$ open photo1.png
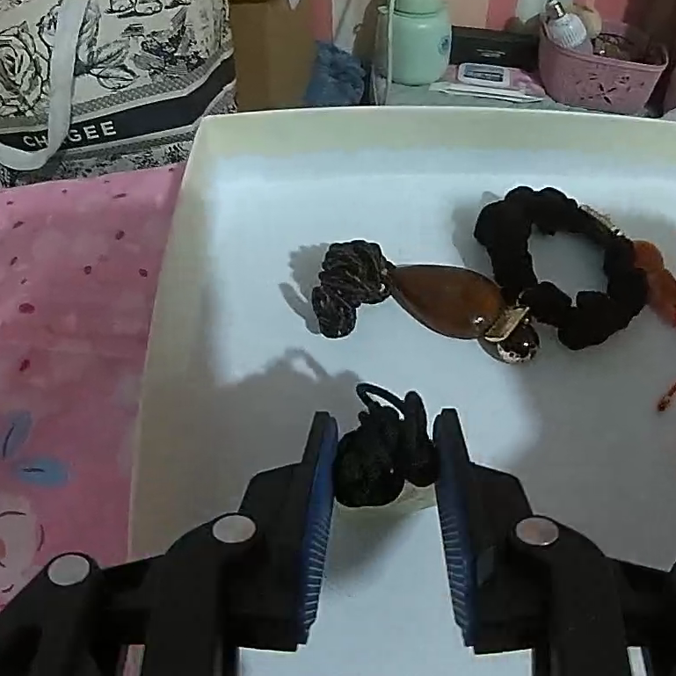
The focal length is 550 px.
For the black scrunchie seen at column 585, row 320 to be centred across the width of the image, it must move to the left.
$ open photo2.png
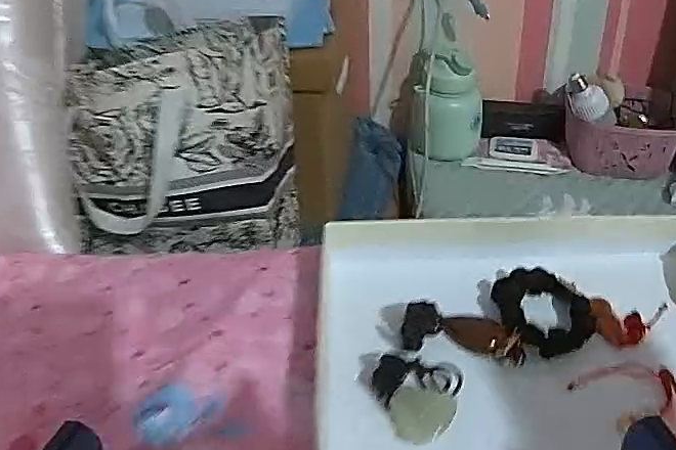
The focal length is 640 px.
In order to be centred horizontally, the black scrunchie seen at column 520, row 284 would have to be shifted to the left.
